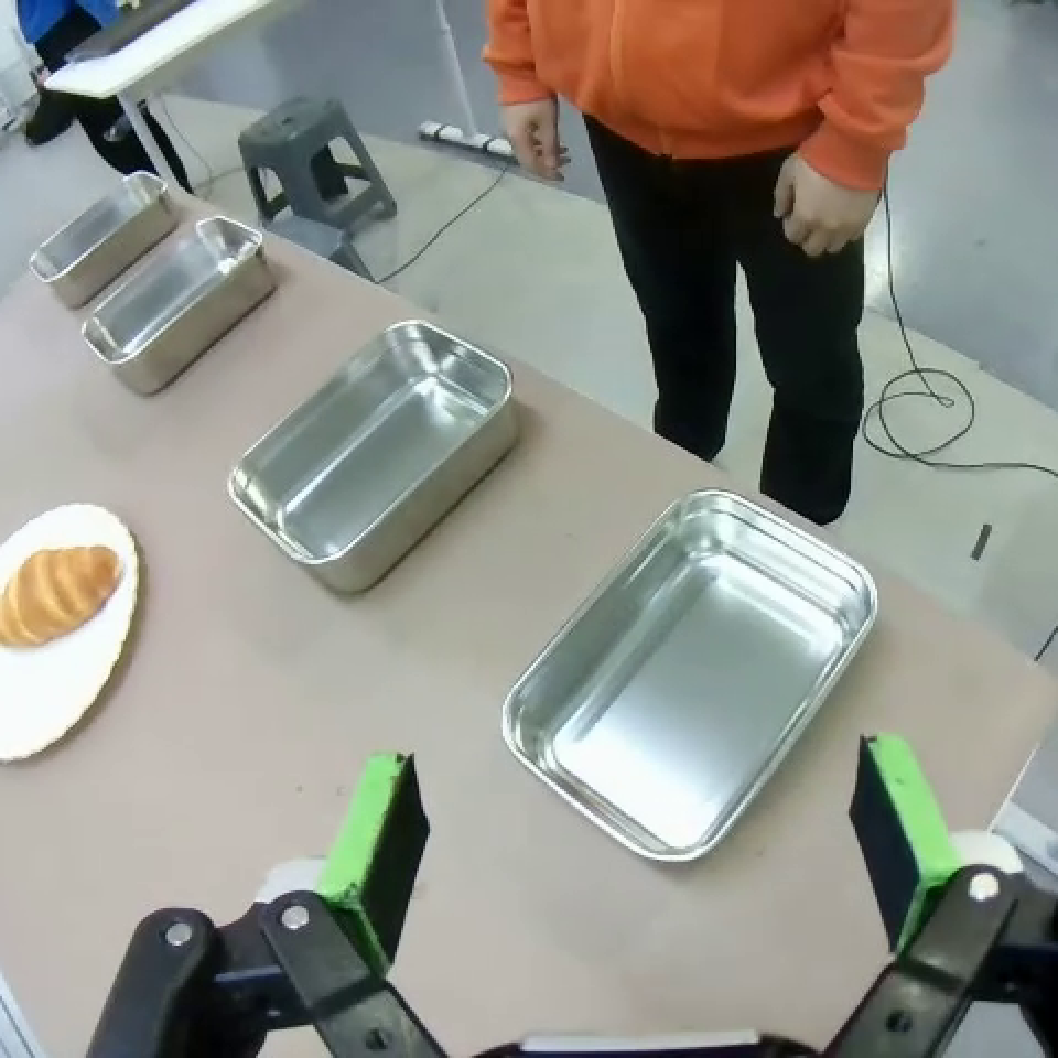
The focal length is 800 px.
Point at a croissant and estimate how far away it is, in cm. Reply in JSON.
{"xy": [58, 589], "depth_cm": 48.8}
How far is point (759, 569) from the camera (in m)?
0.458
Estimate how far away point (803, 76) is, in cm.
62.2
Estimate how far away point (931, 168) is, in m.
2.089
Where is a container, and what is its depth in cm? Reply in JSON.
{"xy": [671, 695], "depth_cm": 43.5}
